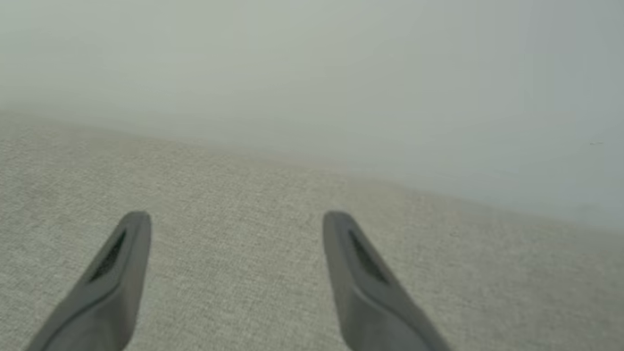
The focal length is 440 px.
distance from camera to the spot at (183, 347) (inches)?
7.1
Is the spot at (36, 275) set back farther from the camera than the spot at (9, 162)?
no
How much distance separates the camera from the spot at (435, 182) (inches)?
19.2
Give the 3D distance separating the spot at (328, 54) and the spot at (209, 317). (Unit: inches)
12.5
